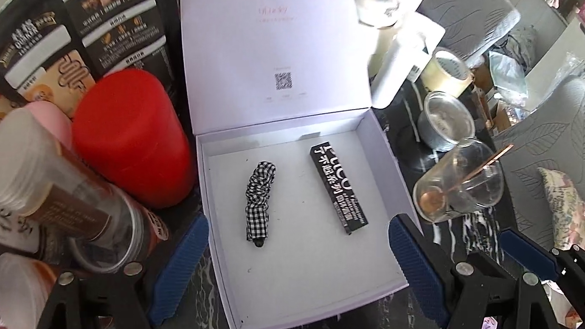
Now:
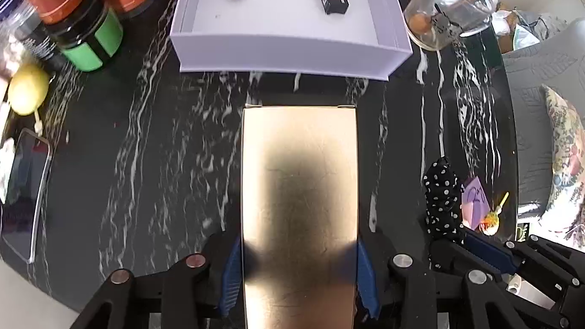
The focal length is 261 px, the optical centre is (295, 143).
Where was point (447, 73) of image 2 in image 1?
[457, 231]
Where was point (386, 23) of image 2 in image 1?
hidden
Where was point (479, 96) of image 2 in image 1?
[485, 233]
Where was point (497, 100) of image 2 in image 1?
[501, 223]
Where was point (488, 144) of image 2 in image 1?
hidden
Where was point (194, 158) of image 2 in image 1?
out of view
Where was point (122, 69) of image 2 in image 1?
out of view
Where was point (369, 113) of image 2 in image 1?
[399, 311]
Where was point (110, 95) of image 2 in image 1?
out of view
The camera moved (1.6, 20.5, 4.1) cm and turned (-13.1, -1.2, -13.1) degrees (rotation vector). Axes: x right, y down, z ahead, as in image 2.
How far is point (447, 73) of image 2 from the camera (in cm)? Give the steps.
In image 1: (457, 231)
Lens distortion: too large to triangulate
Depth by eye ≈ 30.2 cm
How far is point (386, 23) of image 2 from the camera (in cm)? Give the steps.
In image 1: hidden, so can't triangulate
Depth by eye ≈ 26.4 cm
